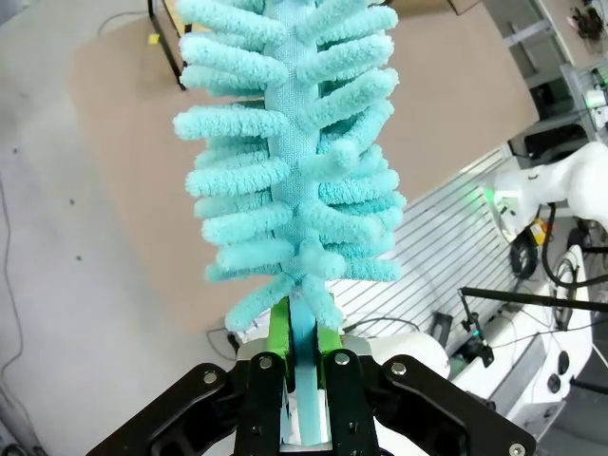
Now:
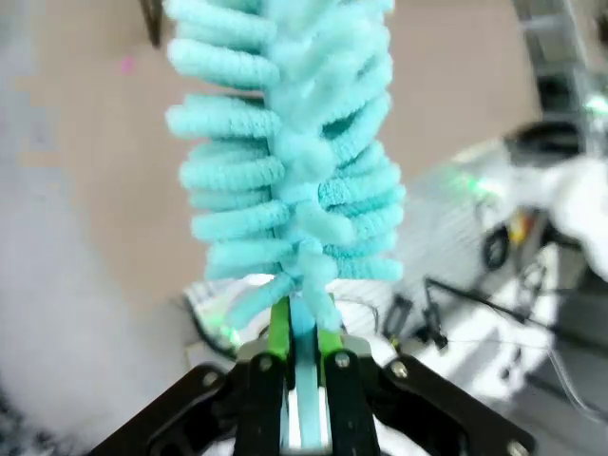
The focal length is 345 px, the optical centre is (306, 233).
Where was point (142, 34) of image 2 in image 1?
[168, 79]
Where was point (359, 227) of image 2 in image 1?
moved
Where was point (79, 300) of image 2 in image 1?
[117, 360]
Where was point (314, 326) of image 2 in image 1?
on the gripper
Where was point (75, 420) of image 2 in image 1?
out of view
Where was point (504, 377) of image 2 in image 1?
[555, 385]
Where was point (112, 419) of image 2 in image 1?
out of view
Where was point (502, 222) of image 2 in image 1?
[525, 229]
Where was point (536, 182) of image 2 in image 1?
[548, 175]
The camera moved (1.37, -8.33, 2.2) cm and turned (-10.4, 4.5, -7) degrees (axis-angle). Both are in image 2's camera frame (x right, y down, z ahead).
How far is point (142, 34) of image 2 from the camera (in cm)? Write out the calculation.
In image 1: (168, 79)
Lens distortion: too large to triangulate
Depth by eye ≈ 44.9 cm
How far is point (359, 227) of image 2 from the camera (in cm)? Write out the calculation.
In image 1: it moved, so can't triangulate
Depth by eye ≈ 11.8 cm
